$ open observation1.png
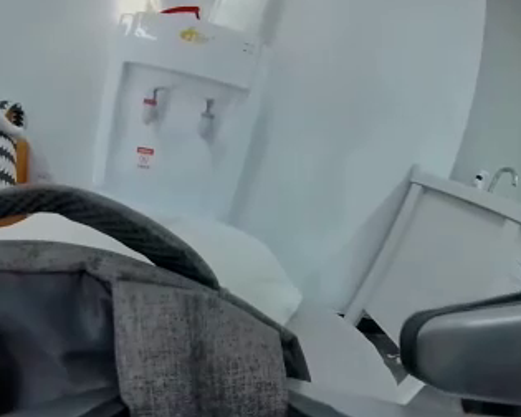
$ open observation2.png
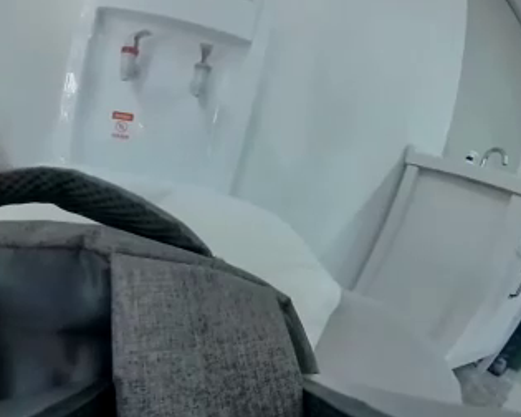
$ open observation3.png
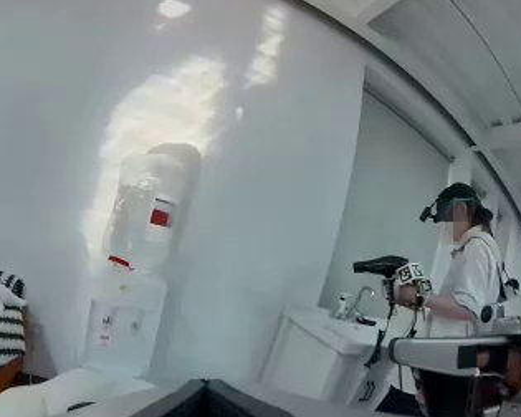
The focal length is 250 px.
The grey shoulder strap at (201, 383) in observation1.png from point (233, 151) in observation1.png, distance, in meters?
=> 0.464 metres
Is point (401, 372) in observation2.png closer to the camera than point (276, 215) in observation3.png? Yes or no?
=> Yes
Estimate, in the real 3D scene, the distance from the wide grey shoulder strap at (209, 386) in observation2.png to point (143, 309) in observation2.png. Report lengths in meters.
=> 0.034 metres
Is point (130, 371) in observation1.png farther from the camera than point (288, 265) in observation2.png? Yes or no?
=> No
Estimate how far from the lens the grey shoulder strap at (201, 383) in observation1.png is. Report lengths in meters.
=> 0.074 metres
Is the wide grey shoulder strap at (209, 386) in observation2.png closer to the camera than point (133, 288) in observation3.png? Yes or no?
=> Yes
